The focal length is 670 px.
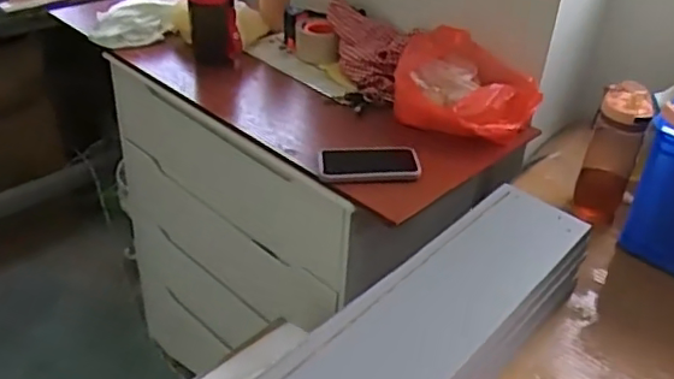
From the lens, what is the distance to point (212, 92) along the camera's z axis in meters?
1.339

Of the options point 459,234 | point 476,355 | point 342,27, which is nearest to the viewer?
point 476,355

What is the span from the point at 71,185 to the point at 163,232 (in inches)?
19.50

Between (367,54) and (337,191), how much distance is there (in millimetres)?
344

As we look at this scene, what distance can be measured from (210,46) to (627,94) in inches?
30.34

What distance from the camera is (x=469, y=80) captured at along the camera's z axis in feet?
3.762

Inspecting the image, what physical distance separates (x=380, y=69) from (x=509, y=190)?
1.486 ft

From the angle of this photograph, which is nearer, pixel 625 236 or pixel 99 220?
pixel 625 236

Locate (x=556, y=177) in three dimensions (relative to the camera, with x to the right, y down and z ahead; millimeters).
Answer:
(375, -20, 1118)

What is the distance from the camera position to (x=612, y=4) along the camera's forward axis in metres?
1.195

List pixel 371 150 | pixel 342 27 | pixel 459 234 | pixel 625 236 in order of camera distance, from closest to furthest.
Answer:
pixel 459 234
pixel 625 236
pixel 371 150
pixel 342 27

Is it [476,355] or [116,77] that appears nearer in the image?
[476,355]

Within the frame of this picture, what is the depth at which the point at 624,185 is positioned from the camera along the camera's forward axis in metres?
1.011

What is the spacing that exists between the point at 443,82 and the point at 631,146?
0.332 metres

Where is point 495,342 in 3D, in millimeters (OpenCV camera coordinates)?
(171, 165, 720)

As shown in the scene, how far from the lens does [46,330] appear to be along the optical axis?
1.822 meters

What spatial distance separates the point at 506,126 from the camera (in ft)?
3.544

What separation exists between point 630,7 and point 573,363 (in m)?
0.711

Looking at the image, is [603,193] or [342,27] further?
[342,27]

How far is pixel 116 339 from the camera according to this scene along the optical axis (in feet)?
6.119

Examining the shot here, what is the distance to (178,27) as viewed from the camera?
1.410 m

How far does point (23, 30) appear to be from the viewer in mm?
1678

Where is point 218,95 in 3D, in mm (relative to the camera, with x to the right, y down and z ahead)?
(-230, -185, 1343)
